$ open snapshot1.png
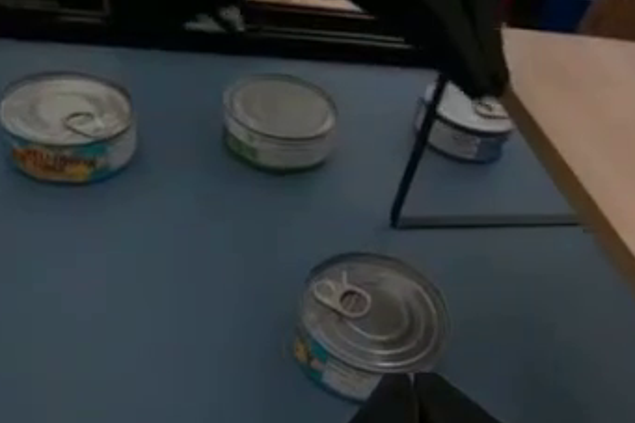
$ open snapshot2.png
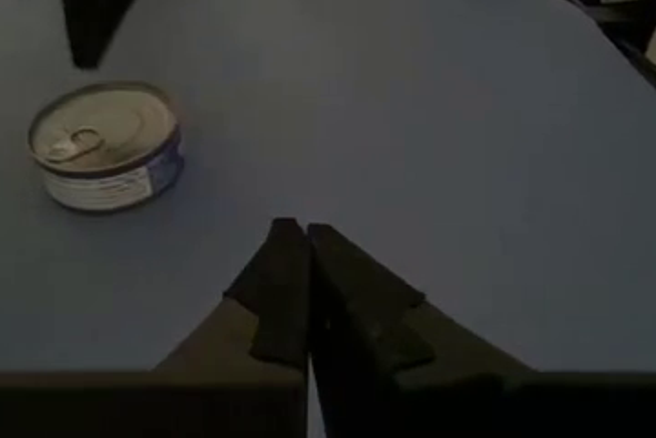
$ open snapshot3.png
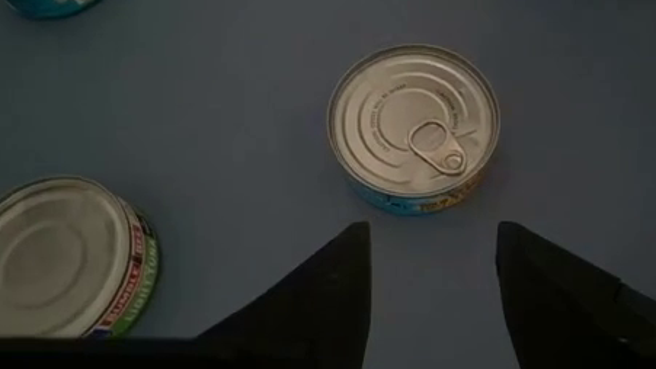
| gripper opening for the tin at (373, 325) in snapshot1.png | 8 cm |
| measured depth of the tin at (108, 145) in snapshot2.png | 32 cm |
